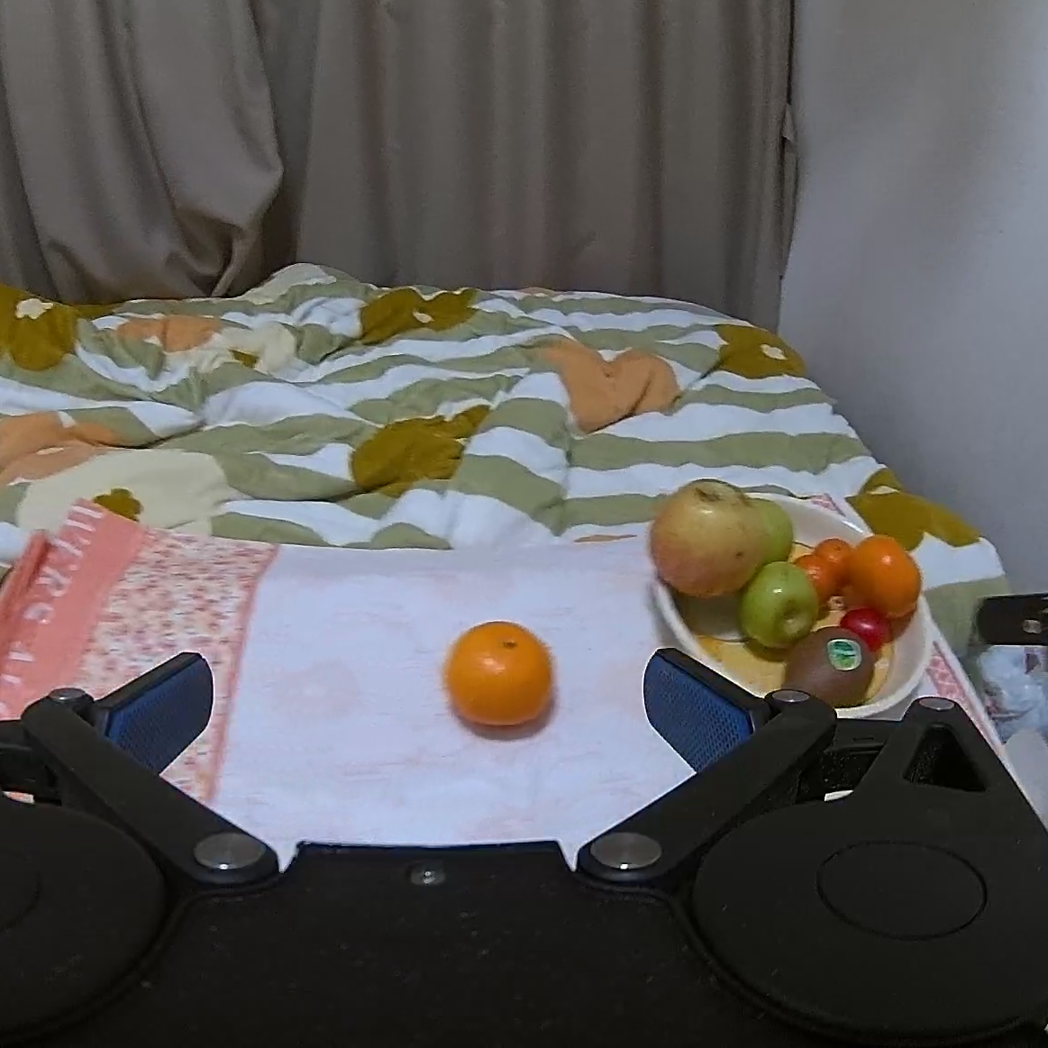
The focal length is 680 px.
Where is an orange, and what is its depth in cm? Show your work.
Position in the image: (500, 667)
Opposite edges: (443, 674), (551, 674)
Size in the image = 551 - 443 = 108 px
Actual size ≈ 5.8 cm
Distance = focal length * actual size / size in the image = 680 * 5.8 / 108 = 36.5 cm
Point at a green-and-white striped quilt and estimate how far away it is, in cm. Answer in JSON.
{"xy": [320, 407], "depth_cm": 96.2}
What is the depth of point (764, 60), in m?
1.08
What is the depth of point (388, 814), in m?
0.32
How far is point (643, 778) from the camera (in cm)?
33.0
